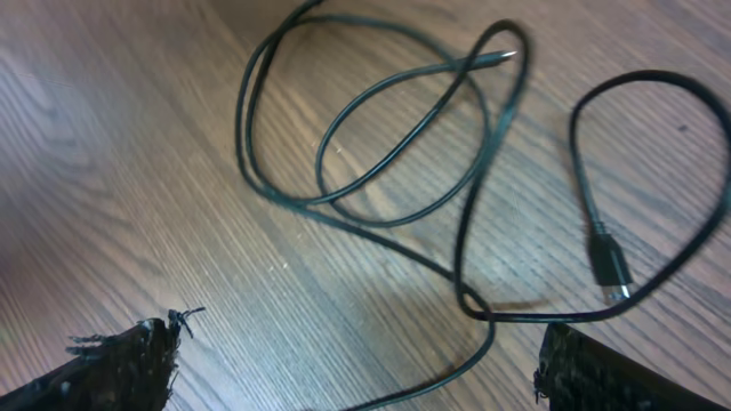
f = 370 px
In this photo, of the surface at (63,210) and the surface at (391,313), the more distant one is the surface at (63,210).
In this photo, of the surface at (380,201) and the surface at (620,394), the more distant one is the surface at (380,201).
The distance from the camera to the surface at (658,258) comes out to 0.211 m.
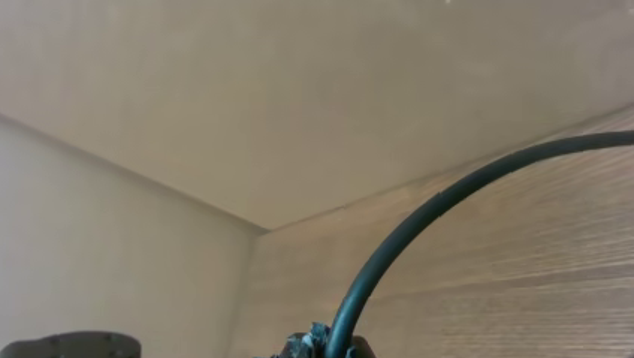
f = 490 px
In this photo, of the surface at (534,192) and the surface at (47,98), the more distant one is the surface at (47,98).
In this photo, of the surface at (160,66) and the surface at (444,87), the more distant one is the surface at (160,66).
The distance from the camera to the surface at (477,333) comes out to 0.515 m.
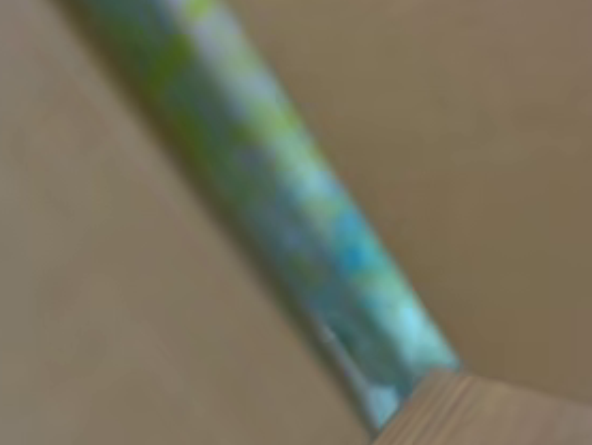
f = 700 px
In this photo, of the surface at (35,97) and the surface at (567,140), the more distant one is the surface at (35,97).
In this photo, of the surface at (204,232) and the surface at (518,54), the more distant one is the surface at (204,232).
The distance from the camera to the surface at (33,437) comes out to 0.333 m.
